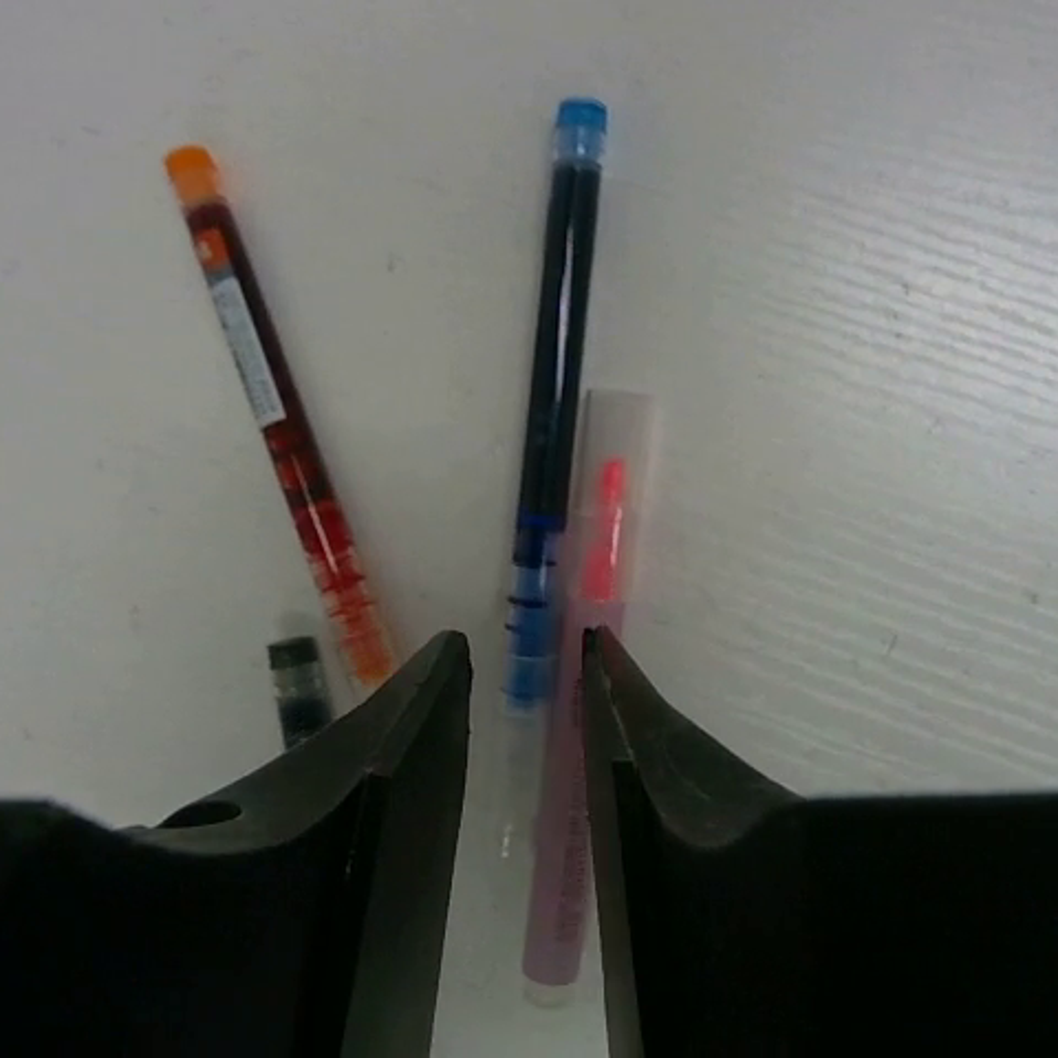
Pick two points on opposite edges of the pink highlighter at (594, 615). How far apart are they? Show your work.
True span ≈ 12.3 cm
Edge pixels: (548, 1002), (621, 394)
Span in pixels = √((621 - 548)² + (1002 - 394)²) = 612 px
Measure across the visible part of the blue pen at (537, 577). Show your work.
True span ≈ 14.3 cm
Edge pixels: (513, 850), (581, 99)
Span in pixels = √((581 - 513)² + (850 - 99)²) = 754 px
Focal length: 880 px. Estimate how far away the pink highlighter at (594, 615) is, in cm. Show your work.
Depth = focal length × true span / span in pixels = 880 × 12.3 / 612 = 17.7 cm
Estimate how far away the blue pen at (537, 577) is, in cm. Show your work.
Depth = focal length × true span / span in pixels = 880 × 14.3 / 754 = 16.7 cm
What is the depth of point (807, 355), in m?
0.158
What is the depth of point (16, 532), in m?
0.192
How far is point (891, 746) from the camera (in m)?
0.160
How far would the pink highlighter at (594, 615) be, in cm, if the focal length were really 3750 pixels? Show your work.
Depth = focal length × true span / span in pixels = 3750 × 12.3 / 612 = 75.4 cm
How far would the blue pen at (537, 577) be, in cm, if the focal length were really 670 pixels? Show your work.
Depth = focal length × true span / span in pixels = 670 × 14.3 / 754 = 12.7 cm
